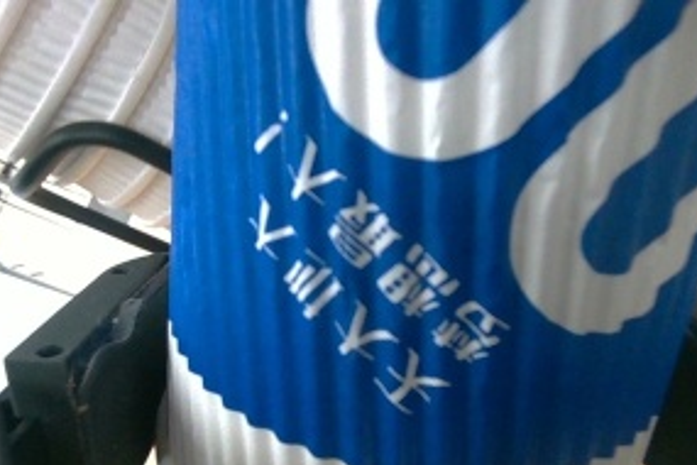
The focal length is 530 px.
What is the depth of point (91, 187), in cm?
15.8
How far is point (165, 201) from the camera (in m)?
0.16
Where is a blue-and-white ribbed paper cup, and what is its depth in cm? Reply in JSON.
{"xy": [456, 162], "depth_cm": 4.7}
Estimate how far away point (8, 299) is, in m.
1.92
